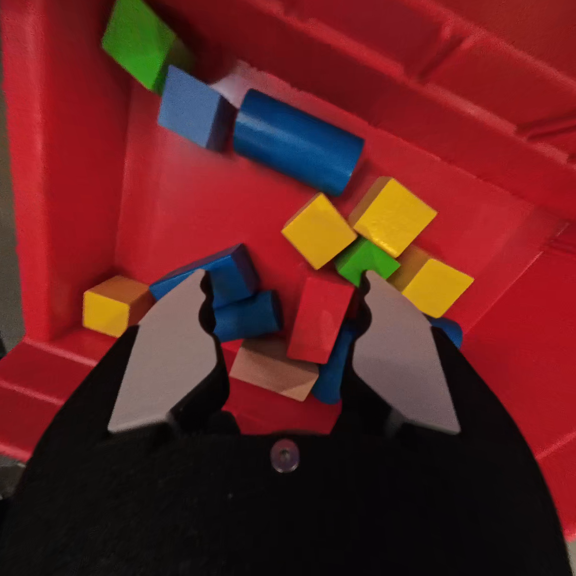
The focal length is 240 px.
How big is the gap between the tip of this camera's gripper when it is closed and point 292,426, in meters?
0.117

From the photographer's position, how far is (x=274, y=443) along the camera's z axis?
5.1cm

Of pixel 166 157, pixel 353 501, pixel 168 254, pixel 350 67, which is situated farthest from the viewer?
pixel 168 254

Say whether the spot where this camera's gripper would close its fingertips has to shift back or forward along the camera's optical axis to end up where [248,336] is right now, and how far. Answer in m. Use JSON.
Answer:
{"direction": "forward", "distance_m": 0.028}

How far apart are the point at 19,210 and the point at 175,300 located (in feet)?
0.333

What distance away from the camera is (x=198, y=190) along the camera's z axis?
0.157m

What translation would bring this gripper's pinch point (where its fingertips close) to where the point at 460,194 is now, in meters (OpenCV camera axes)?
(0.102, -0.046, -0.001)

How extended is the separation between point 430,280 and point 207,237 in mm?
144

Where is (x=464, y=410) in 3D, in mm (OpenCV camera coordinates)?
(45, 31, 61)

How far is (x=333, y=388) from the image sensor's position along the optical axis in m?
0.177

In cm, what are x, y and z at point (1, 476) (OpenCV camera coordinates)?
(-142.7, 93.6, 120.2)

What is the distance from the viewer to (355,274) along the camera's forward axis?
0.469ft

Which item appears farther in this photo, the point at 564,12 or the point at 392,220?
the point at 392,220

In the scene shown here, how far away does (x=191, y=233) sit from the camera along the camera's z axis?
0.553 ft

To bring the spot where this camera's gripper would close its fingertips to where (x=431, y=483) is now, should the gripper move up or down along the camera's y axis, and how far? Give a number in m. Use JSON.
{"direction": "down", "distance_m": 0.046}

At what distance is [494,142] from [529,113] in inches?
0.86

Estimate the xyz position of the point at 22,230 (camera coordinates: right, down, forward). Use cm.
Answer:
(-13.8, -3.0, 12.6)

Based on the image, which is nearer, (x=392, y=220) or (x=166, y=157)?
(x=392, y=220)

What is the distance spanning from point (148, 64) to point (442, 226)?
17.8cm

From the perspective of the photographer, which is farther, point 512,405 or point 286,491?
point 512,405

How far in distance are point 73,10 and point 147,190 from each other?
78mm

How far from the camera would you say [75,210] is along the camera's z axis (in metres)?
0.137

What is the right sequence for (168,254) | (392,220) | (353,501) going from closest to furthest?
1. (353,501)
2. (392,220)
3. (168,254)

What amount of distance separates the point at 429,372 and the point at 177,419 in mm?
71

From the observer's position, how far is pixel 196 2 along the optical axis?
3.69 inches

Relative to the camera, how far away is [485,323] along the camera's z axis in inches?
6.66

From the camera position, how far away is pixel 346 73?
3.74 inches
